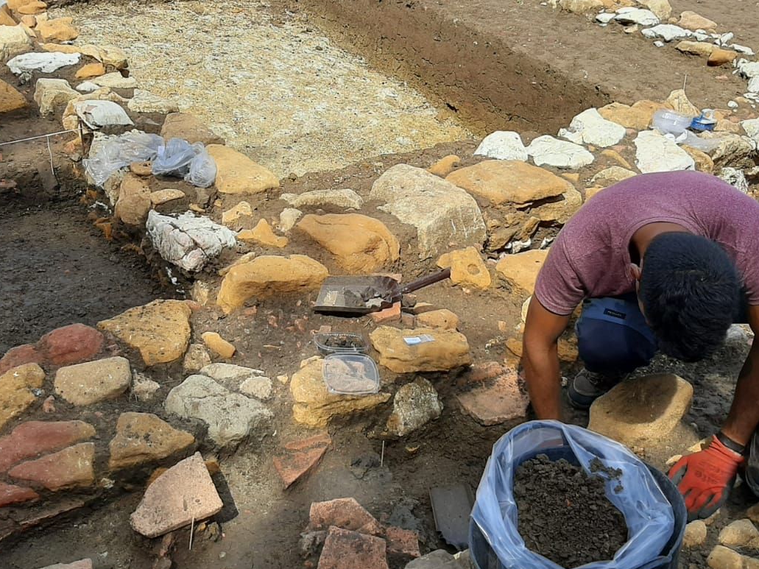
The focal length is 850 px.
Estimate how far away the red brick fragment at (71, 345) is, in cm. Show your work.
Opposite edges: (40, 353), (103, 336)
True size: about 25.0 cm
Apparent size = sqrt((103 - 40)^2 + (353 - 336)^2) = 65 px
Distance = focal length * true size / apparent size = 850 * 25.0 / 65 = 326.9 cm
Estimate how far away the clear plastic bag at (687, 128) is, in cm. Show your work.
Opposite edges: (651, 124), (711, 136)
True size: about 35.6 cm
Apparent size = sqrt((711 - 651)^2 + (136 - 124)^2) = 61 px
Distance = focal length * true size / apparent size = 850 * 35.6 / 61 = 496.1 cm
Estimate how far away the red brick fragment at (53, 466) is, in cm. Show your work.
Opposite edges: (8, 475), (94, 463)
True size: about 27.2 cm
Apparent size = sqrt((94 - 8)^2 + (475 - 463)^2) = 87 px
Distance = focal length * true size / apparent size = 850 * 27.2 / 87 = 265.7 cm
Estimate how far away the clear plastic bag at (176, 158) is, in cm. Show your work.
Opposite edges: (153, 158), (193, 158)
True size: about 21.4 cm
Apparent size = 193 - 153 = 40 px
Distance = focal length * true size / apparent size = 850 * 21.4 / 40 = 454.8 cm
